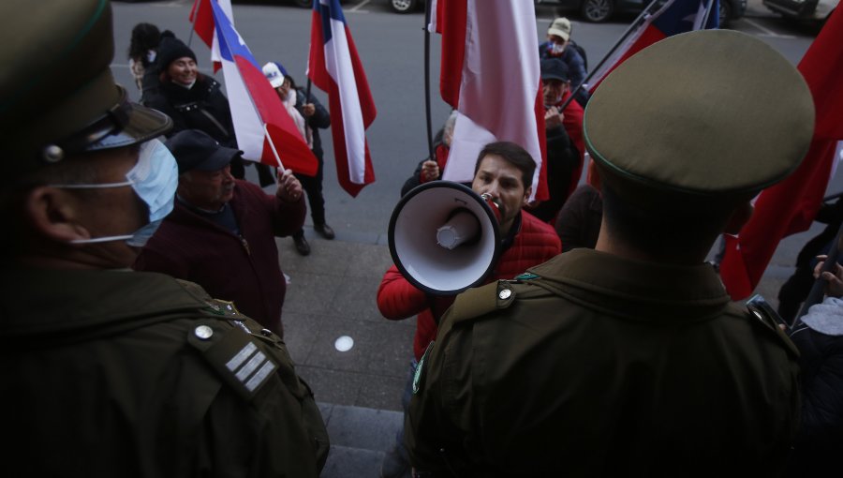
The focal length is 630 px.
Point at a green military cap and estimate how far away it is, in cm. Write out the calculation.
Position in the image: (700, 122)
Edge pixels: (585, 142), (810, 99)
Apparent span = sqrt((810 - 585)^2 + (142 - 99)^2) = 229 px
Actual span: about 24.0 cm
Depth = focal length * actual span / apparent span = 630 * 24.0 / 229 = 66.0 cm
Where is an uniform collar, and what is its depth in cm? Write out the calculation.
Position in the image: (635, 286)
Edge pixels: (530, 269), (729, 299)
Apparent span = sqrt((729 - 530)^2 + (299 - 269)^2) = 201 px
Actual span: about 23.1 cm
Depth = focal length * actual span / apparent span = 630 * 23.1 / 201 = 72.4 cm
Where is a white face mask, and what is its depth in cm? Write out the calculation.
Position in the image: (146, 186)
Edge pixels: (103, 242), (170, 153)
Apparent span = sqrt((170 - 103)^2 + (242 - 153)^2) = 111 px
Actual span: about 13.7 cm
Depth = focal length * actual span / apparent span = 630 * 13.7 / 111 = 77.8 cm
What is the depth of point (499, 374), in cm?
75.4
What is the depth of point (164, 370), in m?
0.71
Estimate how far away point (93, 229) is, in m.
0.71
